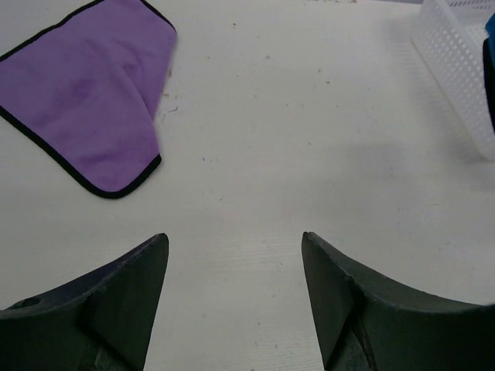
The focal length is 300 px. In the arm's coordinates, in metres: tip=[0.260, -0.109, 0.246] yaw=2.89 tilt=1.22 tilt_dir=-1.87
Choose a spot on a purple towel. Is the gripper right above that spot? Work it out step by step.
Purple towel: at (81, 85)
Where the gripper would land: (220, 278)
Offset right in the image: about -0.207 m
Offset up in the image: about 0.260 m
Image right, in the arm's axes = (cos(yaw), sin(yaw)) = (cos(2.89), sin(2.89)) = (-0.969, 0.249)
Image up, in the arm's axes = (-sin(yaw), cos(yaw)) = (-0.249, -0.969)
Move = offset right * image right + offset up * image up = -0.207 * (-0.969, 0.249) + 0.260 * (-0.249, -0.969) = (0.136, -0.303) m
Target = tip + move = (0.260, -0.109) + (0.136, -0.303) = (0.396, -0.412) m
Distance to move = sqrt(0.136^2 + (-0.303)^2) = 0.332 m
Lined up (within 0.02 m)? 0.332 >= 0.02, so no
